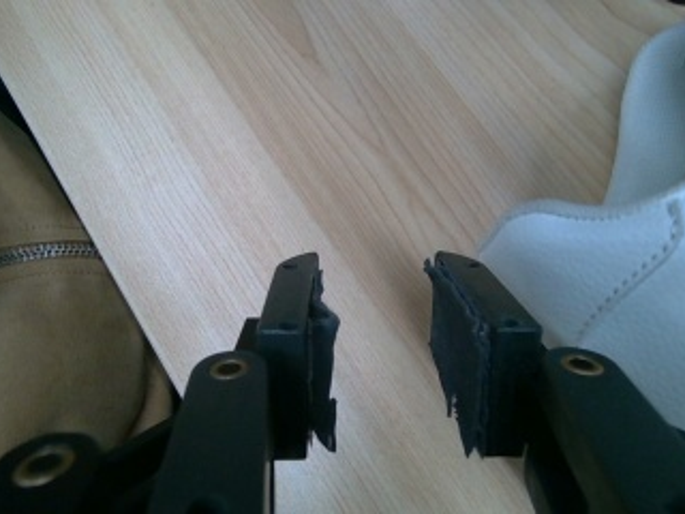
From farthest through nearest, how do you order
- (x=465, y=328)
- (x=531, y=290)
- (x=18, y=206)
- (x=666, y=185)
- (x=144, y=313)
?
1. (x=18, y=206)
2. (x=144, y=313)
3. (x=666, y=185)
4. (x=531, y=290)
5. (x=465, y=328)

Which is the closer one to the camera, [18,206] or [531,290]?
[531,290]

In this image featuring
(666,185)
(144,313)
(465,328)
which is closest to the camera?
(465,328)

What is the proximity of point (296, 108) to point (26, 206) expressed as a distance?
0.130 meters

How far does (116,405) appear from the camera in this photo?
214 millimetres

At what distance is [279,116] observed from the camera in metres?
0.194

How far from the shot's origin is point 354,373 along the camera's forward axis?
17.2 centimetres

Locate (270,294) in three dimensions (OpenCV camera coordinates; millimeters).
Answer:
(-14, 7, 88)

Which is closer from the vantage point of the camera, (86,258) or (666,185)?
(666,185)

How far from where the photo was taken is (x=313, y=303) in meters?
0.090

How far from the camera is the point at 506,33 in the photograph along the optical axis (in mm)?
189

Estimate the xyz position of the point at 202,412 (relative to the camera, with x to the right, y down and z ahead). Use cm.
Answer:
(-1.8, 2.0, 6.1)

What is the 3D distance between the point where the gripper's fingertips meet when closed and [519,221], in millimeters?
39

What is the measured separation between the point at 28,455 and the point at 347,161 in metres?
0.150

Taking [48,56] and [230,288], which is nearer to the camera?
[230,288]

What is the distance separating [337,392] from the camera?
0.562 feet

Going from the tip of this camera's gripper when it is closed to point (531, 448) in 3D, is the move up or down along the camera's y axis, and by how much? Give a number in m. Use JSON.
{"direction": "down", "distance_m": 0.024}

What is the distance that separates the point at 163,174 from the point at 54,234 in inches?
2.37

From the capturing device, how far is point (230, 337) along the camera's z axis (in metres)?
0.180

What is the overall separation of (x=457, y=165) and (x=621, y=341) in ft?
0.315

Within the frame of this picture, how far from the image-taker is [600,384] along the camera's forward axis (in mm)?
65

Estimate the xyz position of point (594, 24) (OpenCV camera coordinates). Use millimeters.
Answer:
(100, -93, 185)

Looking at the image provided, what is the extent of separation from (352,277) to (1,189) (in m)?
0.164

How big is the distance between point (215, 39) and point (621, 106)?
0.170 m

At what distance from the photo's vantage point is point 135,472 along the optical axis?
0.203 feet

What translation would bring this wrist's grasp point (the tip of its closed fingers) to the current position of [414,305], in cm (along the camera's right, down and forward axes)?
(1.9, 1.1, 6.1)

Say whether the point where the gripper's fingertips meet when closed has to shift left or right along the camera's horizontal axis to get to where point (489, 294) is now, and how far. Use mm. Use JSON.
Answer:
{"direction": "right", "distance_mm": 19}
